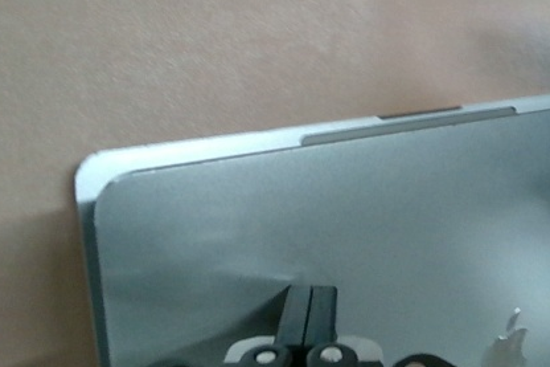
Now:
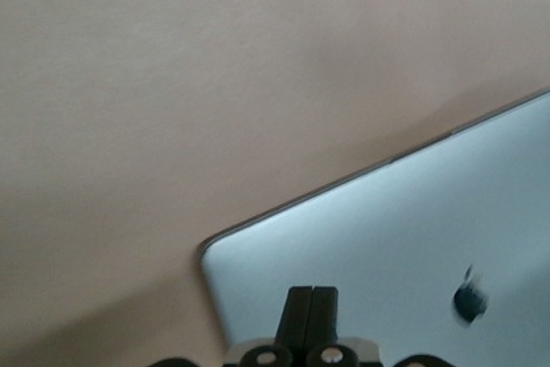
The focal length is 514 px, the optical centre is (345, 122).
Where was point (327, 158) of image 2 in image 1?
[299, 95]
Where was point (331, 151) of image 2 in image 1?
[306, 87]
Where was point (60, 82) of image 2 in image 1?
out of view
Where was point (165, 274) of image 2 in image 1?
[18, 198]
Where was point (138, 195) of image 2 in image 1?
[1, 65]
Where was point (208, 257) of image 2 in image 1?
[90, 181]
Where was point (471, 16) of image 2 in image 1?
out of view
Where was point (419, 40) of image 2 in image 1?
out of view
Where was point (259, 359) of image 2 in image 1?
on the gripper
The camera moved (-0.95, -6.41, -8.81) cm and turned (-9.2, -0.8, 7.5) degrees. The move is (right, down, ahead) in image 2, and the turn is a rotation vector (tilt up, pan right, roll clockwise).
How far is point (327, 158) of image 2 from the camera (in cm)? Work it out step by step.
In image 1: (299, 95)
Lens distortion: small
With the camera's turn undone = (299, 95) rotated by (9.2, 0.8, -7.5) degrees = (297, 17)
Shift in y = 17 − 158 = -141 px
Pixels from centre = 17 − 122 = -105 px
Depth = (focal length × move down − pixels from centre × move ahead) ÷ shift = (514 × (-6.41) − (-105) × (-8.81)) ÷ (-141) = (-3294.74 − 925.05) ÷ (-141) = -4219.79 ÷ (-141) = 29.9 cm
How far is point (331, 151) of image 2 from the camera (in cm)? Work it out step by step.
In image 1: (306, 87)
Lens distortion: small
With the camera's turn undone = (306, 87) rotated by (9.2, 0.8, -7.5) degrees = (303, 8)
Shift in y = 8 − 151 = -143 px
Pixels from centre = 8 − 122 = -114 px
Depth = (focal length × move down − pixels from centre × move ahead) ÷ shift = (514 × (-6.41) − (-114) × (-8.81)) ÷ (-143) = (-3294.74 − 1004.34) ÷ (-143) = -4299.08 ÷ (-143) = 30.1 cm
